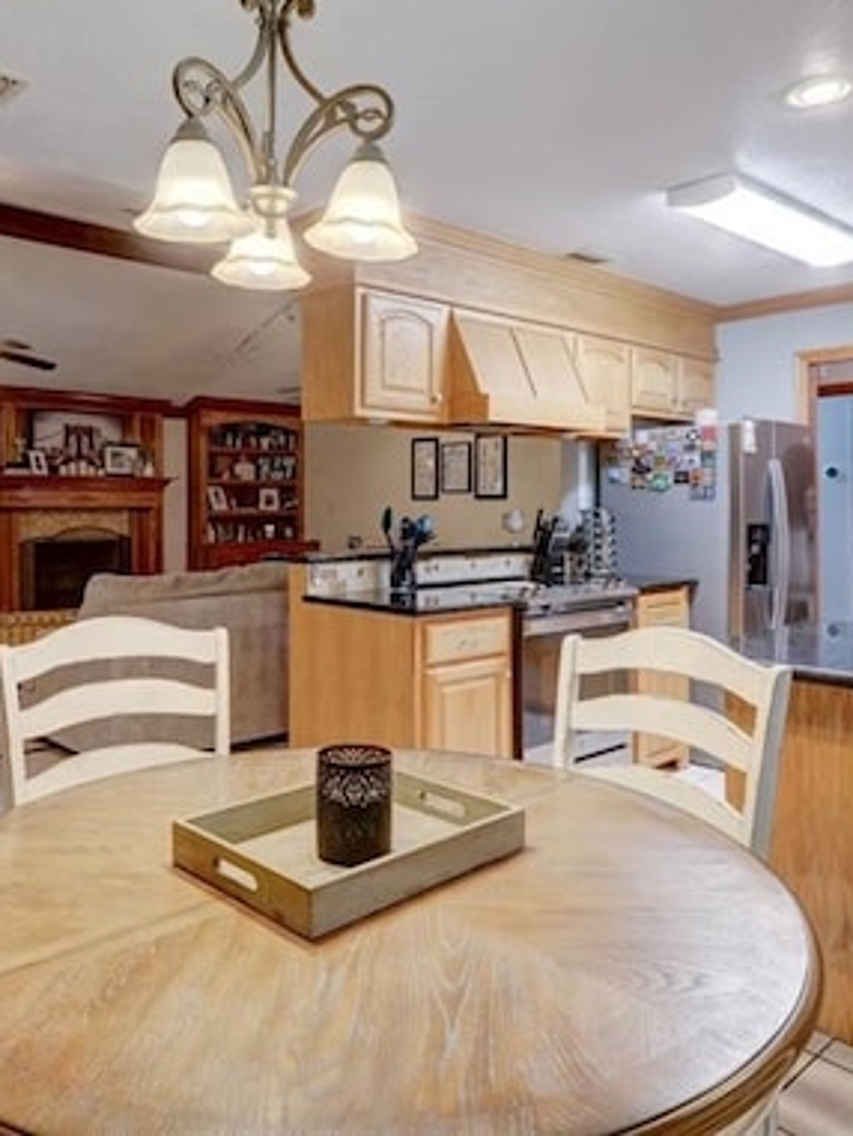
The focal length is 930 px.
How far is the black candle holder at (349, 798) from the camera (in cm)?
118.9
